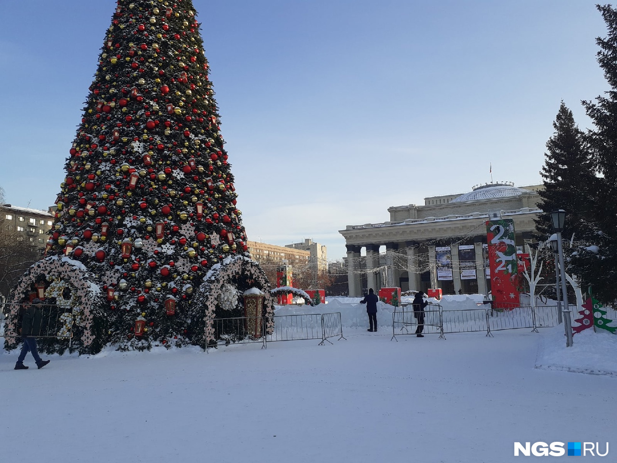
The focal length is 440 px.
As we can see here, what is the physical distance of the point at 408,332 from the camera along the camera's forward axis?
667 inches

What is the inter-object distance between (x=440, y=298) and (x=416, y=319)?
19.3 m

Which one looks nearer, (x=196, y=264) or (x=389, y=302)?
(x=196, y=264)

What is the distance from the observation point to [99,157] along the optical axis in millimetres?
12914

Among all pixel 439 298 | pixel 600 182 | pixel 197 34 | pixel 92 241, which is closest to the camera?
pixel 600 182

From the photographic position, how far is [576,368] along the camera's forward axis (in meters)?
8.18

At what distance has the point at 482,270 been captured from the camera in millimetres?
59656

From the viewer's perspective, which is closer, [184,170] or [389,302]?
[184,170]

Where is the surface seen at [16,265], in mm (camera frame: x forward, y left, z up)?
(30672, 20520, -2423)

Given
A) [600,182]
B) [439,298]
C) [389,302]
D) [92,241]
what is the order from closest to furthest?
1. [600,182]
2. [92,241]
3. [389,302]
4. [439,298]

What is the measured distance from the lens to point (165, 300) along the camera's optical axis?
1190 cm

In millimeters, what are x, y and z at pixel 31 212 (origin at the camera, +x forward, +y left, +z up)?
(76188, 48362, 3241)

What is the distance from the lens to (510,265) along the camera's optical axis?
21.9 m

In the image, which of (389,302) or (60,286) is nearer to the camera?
(60,286)

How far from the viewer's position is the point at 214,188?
13586 mm

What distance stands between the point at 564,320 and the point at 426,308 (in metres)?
16.3

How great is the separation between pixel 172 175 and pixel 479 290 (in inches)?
2178

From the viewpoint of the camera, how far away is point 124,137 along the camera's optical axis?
1270 centimetres

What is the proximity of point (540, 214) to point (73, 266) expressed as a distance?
98.2 feet

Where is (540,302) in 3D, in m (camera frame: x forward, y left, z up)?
(27.05, -14.36, -4.38)

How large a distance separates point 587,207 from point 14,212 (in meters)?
83.4

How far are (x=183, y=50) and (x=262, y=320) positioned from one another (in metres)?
9.02

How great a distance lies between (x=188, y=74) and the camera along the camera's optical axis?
45.8ft
